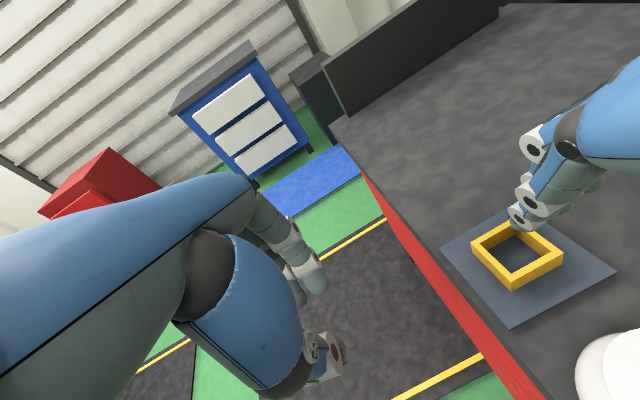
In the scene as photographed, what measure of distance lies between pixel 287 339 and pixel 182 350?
2060 millimetres

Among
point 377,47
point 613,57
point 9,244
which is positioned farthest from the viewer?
point 377,47

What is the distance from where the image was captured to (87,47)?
95.78 inches

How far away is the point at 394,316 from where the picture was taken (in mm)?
1235

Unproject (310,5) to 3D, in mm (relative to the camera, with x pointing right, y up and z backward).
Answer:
(-91, 1860, -2531)

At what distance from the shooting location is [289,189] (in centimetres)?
230.2

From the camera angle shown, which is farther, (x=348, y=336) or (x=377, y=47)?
(x=348, y=336)

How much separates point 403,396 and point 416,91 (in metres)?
1.108

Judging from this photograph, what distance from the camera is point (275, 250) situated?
24.7 centimetres

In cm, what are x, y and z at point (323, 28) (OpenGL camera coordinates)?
(3.5, 173.1, -267.2)

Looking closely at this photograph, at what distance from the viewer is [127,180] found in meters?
2.729

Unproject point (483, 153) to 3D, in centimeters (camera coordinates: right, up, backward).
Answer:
(32.2, 9.2, -52.1)

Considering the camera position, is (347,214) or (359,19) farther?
(359,19)

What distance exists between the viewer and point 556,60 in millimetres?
583

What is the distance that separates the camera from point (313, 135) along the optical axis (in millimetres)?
2782

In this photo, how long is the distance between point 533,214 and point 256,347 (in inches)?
8.44

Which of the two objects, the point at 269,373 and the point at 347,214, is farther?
the point at 347,214

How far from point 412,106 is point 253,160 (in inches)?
72.26

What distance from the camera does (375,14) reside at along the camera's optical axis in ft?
10.241

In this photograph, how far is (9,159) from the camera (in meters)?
2.767

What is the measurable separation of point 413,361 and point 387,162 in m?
0.905

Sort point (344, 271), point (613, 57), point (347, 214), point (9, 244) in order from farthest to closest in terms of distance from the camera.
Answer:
point (347, 214), point (344, 271), point (613, 57), point (9, 244)

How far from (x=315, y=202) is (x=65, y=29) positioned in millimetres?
2690
